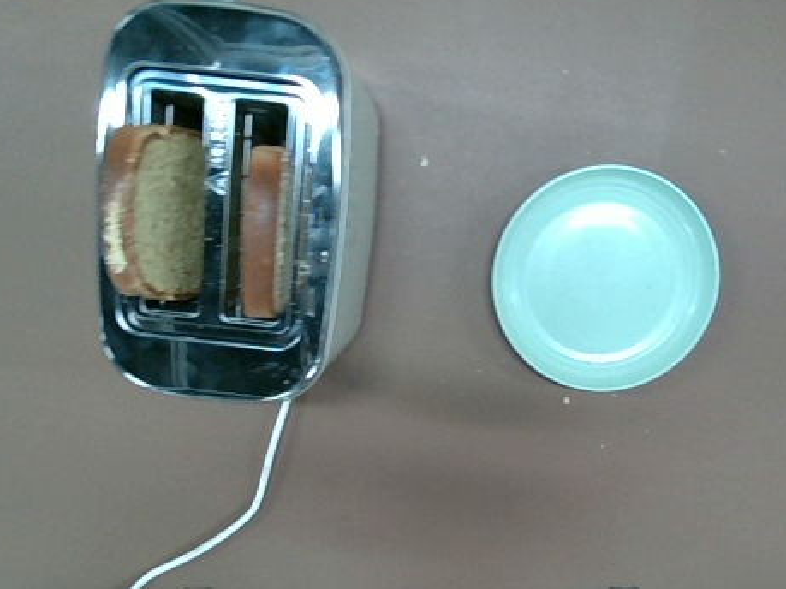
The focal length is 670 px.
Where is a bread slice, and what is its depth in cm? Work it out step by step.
Location: (154, 163)
Edge pixels: (153, 125), (153, 297)
Size in pixels = 297 - 125 = 172 px
Physical size ~ 10.1 cm
Distance = focal length * physical size / size in pixels = 670 * 10.1 / 172 = 39.3 cm
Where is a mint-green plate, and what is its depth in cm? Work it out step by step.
Location: (608, 266)
Edge pixels: (492, 279), (718, 279)
Size in pixels = 718 - 492 = 226 px
Physical size ~ 20.0 cm
Distance = focal length * physical size / size in pixels = 670 * 20.0 / 226 = 59.3 cm
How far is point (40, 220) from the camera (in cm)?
59.6
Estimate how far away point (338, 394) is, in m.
0.63
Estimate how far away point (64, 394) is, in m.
0.63
